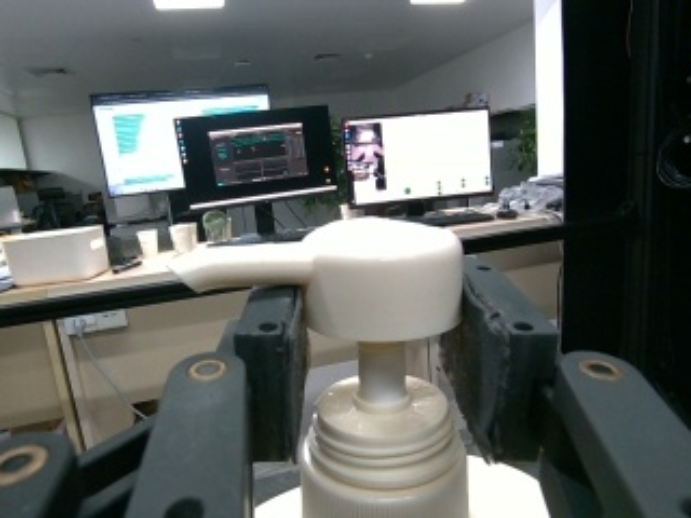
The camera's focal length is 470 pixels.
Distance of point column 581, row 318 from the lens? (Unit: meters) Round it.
1.4 metres

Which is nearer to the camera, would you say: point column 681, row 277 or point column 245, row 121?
Point column 681, row 277

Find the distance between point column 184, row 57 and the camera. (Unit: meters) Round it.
4.8 metres

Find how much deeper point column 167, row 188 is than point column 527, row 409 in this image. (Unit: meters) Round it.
3.7 metres

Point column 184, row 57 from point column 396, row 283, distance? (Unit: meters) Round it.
5.4 metres

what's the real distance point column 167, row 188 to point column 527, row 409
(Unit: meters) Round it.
4.0 metres

